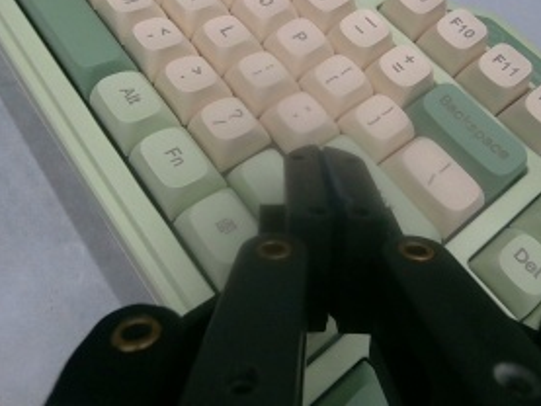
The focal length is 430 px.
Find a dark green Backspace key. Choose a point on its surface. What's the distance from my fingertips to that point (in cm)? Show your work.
Where the fingertips would meet: at (317, 196), depth ≈ 11.2 cm
Dark green Backspace key: at (465, 133), depth ≈ 12.3 cm
Ahead = object depth − fingertip depth = 12.3 − 11.2 = 1.1 cm
Right of the fingertips ≈ 4.4 cm
Down from the fingertips ≈ -1.8 cm
Distance = √(ahead² + right² + down²) = √(1.1² + 4.4² + (-1.8)²) = 4.9 cm
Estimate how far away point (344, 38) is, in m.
0.138
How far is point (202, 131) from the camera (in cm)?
11.7
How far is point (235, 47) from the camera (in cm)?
13.2
